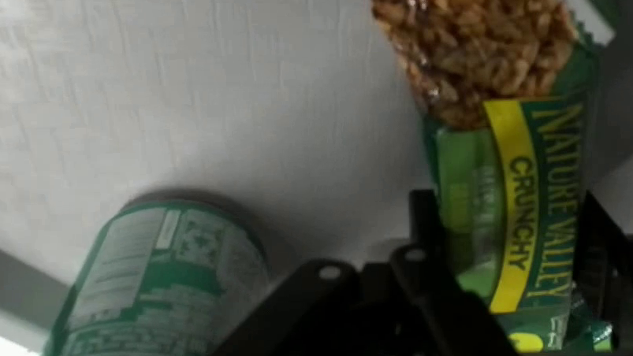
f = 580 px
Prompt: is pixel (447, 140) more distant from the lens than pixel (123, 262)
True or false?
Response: false

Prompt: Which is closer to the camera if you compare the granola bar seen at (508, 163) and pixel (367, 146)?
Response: granola bar seen at (508, 163)

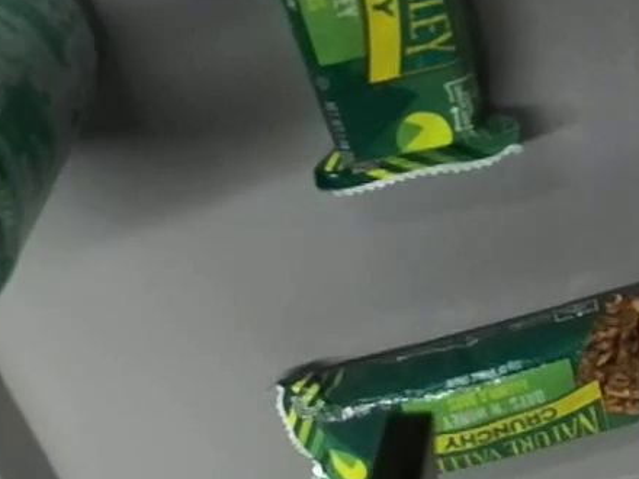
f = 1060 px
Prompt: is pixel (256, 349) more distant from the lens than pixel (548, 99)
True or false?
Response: true

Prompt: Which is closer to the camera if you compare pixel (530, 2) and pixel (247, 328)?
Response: pixel (530, 2)

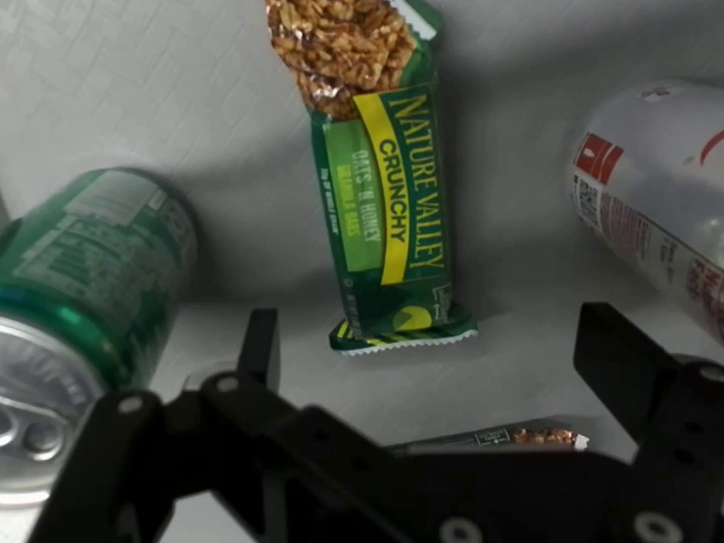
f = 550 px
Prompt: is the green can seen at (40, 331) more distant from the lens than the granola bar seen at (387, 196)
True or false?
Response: false

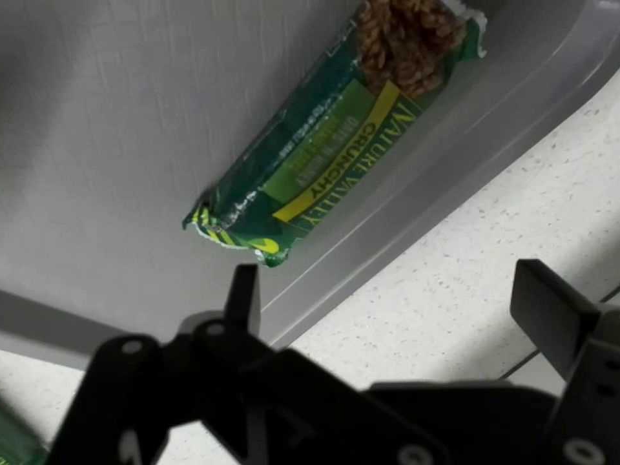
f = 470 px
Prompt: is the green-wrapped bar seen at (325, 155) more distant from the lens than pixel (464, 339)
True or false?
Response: false

